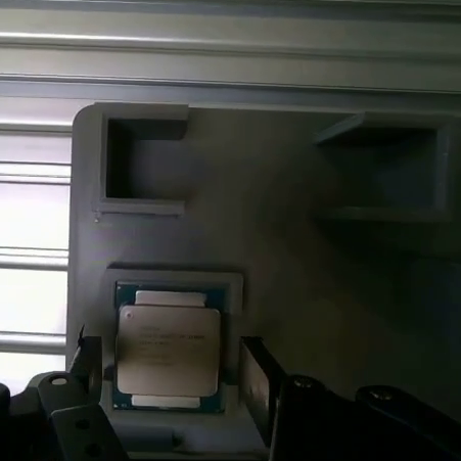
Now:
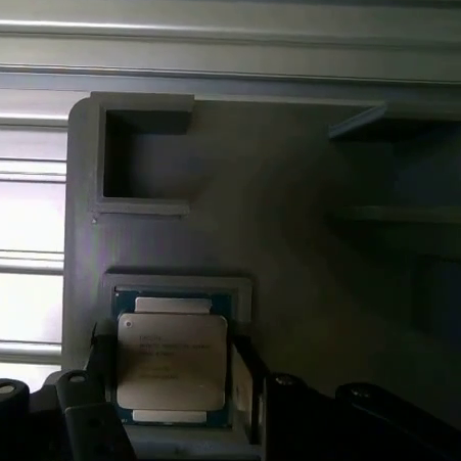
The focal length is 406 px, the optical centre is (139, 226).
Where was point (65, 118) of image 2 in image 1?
[70, 124]
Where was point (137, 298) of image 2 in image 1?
[137, 292]
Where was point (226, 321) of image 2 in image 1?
[219, 313]
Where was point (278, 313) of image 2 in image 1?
[268, 306]
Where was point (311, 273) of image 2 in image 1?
[298, 269]
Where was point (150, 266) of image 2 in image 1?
[149, 262]
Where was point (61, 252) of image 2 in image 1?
[66, 250]
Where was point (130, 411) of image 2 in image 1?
[129, 396]
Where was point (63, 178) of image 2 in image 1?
[68, 180]
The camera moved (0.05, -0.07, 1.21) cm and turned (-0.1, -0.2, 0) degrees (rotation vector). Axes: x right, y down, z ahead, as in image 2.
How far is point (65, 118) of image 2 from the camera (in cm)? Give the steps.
In image 1: (70, 124)
Lens distortion: small
With the camera's turn undone = (70, 124) rotated by (0.1, 0.2, 0) degrees = (71, 123)
Parallax in x = 71 - 65 = 6 px, too small to triangulate
Depth: about 17.2 cm
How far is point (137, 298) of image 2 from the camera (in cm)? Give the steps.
In image 1: (137, 292)
Lens distortion: small
With the camera's turn undone = (137, 292) rotated by (0.1, 0.2, 0) degrees = (138, 291)
Parallax in y = 291 - 298 = -7 px, too small to triangulate
Depth: about 15.6 cm
